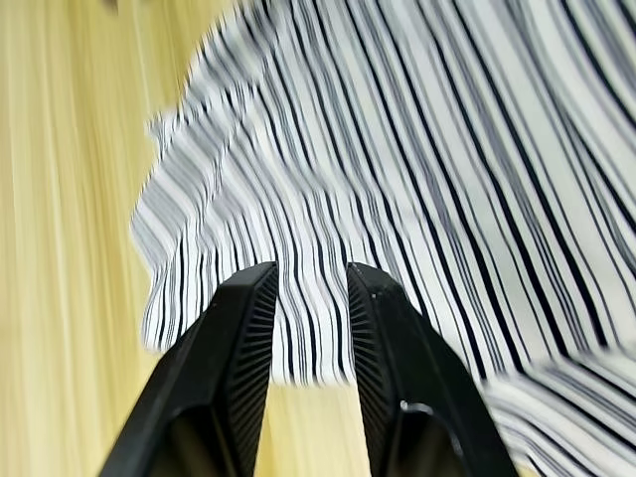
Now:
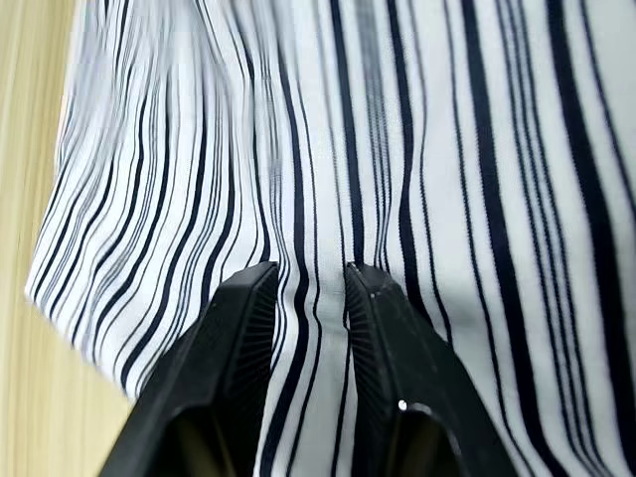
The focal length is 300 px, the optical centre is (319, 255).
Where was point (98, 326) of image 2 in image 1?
hidden
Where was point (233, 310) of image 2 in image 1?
on the gripper
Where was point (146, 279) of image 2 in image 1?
hidden
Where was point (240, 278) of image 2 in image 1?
on the gripper
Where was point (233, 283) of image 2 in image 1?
on the gripper
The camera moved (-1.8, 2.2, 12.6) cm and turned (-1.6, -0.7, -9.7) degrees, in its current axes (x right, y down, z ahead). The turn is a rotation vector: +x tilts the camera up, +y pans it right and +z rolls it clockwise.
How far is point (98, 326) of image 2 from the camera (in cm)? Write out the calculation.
Match in image 1: hidden, so can't triangulate
Depth ≈ 15.7 cm
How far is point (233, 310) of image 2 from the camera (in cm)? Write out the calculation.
Match in image 1: it moves with the camera, so can't triangulate
Depth ≈ 6.7 cm
